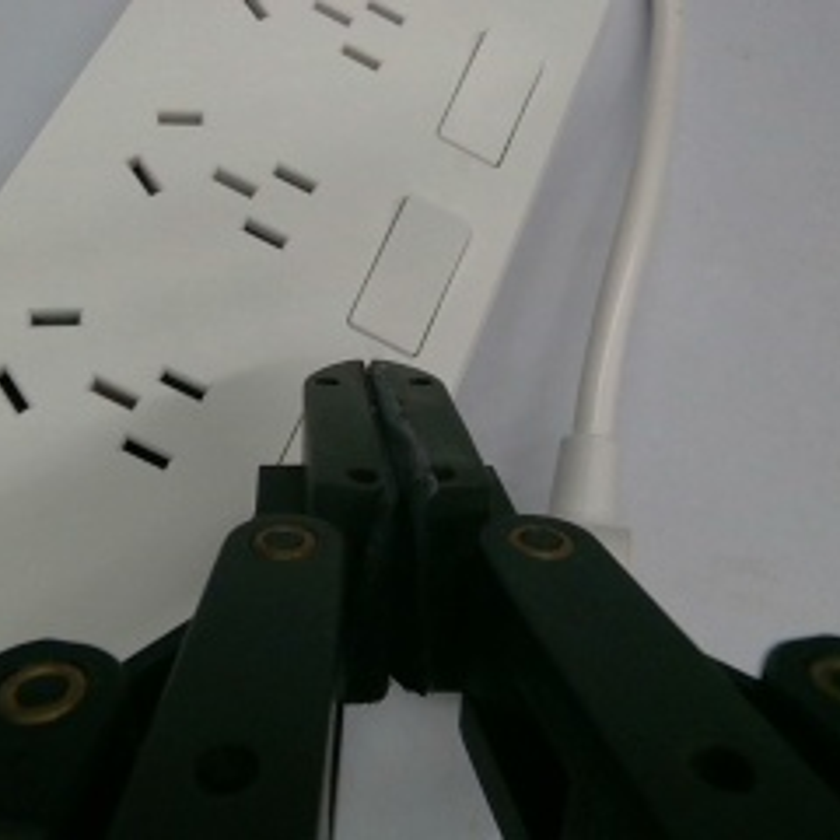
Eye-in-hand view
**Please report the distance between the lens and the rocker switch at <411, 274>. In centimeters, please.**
Somewhere near 13.8 centimeters.

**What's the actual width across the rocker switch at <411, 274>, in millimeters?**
15 millimeters

